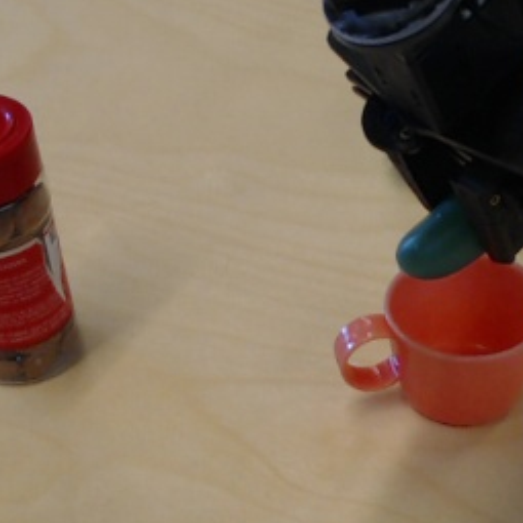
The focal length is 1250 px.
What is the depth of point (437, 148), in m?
0.418
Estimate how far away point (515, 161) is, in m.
0.355
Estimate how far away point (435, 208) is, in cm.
43.8
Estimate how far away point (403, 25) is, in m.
0.331
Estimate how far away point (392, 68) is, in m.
0.356
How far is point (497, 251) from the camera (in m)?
0.412
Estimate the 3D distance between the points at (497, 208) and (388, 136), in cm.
4.7
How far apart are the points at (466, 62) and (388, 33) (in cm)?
3.3
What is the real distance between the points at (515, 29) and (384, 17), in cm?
4.7
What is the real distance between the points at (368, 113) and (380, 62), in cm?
4.4
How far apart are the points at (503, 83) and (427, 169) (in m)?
0.058
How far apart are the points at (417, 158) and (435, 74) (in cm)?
6.6
